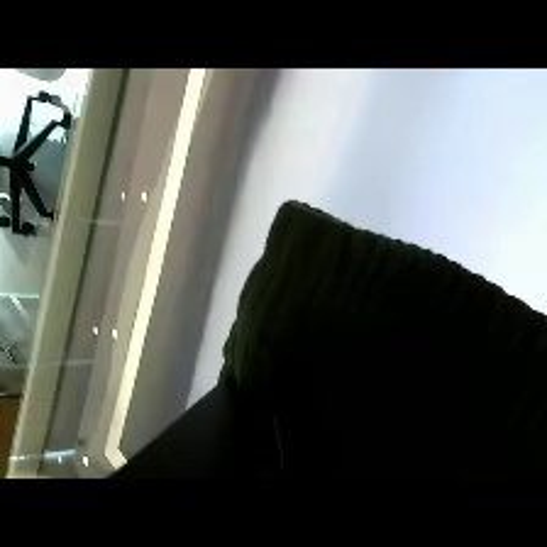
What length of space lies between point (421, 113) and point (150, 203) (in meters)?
0.31

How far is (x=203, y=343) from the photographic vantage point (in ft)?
1.58

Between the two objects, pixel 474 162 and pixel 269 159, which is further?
pixel 269 159

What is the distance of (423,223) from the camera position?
0.32 meters

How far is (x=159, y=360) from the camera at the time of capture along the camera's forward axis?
53.4cm

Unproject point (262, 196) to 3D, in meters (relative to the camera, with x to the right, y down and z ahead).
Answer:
(0.019, -0.082, 0.435)

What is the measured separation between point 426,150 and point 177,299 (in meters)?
0.27

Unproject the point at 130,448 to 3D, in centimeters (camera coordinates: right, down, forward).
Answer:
(-10.9, 14.7, 56.6)

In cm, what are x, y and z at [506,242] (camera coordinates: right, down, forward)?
(13.5, -3.0, 28.3)

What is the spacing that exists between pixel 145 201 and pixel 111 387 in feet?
0.66

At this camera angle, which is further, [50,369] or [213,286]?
[50,369]

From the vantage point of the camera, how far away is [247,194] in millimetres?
449

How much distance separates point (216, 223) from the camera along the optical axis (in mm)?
479

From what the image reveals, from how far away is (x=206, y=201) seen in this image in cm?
49.3

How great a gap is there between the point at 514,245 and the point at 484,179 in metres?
0.04

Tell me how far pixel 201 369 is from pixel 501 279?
26.7 centimetres

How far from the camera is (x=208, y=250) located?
1.592ft

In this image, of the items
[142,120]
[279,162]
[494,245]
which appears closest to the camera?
[494,245]

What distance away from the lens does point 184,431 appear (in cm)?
12.1

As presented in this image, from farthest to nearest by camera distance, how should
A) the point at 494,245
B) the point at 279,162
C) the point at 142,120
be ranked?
the point at 142,120
the point at 279,162
the point at 494,245

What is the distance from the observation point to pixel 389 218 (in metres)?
0.34

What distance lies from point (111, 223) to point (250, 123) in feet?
0.78

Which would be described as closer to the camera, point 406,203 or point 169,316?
point 406,203
